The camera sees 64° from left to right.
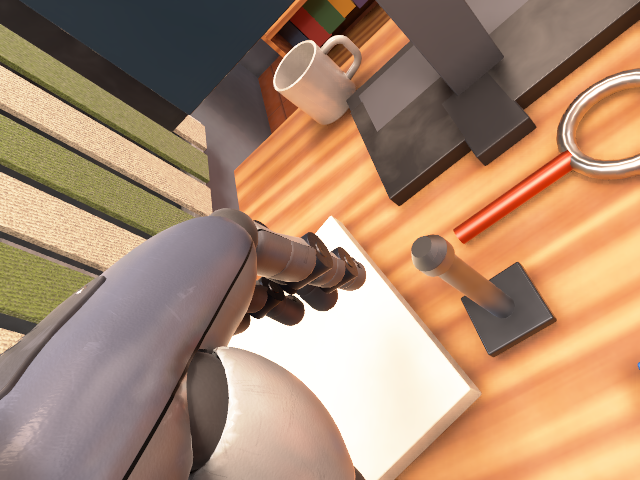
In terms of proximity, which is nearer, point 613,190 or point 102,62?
point 613,190

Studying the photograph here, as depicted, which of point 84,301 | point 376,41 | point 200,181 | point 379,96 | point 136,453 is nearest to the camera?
point 136,453

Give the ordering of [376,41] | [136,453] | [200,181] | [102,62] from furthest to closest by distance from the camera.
1. [200,181]
2. [376,41]
3. [102,62]
4. [136,453]

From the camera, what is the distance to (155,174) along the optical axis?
1338mm

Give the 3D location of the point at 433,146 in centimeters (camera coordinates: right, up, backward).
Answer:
(12.2, 10.1, -54.9)

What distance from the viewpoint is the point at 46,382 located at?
0.079 metres

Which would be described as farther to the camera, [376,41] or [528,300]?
[376,41]

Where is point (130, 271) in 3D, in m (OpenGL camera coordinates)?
(-0.040, -0.007, -0.108)

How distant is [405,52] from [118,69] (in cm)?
36.3

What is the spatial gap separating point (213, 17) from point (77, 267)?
0.778 metres

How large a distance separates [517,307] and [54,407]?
39.5 cm

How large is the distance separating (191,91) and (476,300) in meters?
0.329

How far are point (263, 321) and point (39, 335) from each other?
1.751 feet

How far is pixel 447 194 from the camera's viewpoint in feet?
1.751

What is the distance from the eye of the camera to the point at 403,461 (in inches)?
16.85

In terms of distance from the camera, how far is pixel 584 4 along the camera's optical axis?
1.606 ft

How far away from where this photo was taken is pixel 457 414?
42.0 centimetres

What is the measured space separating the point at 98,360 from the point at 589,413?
1.225 ft

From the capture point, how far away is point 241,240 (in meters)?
0.131

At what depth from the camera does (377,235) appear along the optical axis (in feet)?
1.900

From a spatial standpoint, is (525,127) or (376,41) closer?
(525,127)

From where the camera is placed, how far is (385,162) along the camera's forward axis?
591mm

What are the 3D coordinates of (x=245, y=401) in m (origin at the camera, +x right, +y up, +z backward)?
(-0.014, -0.030, -0.095)
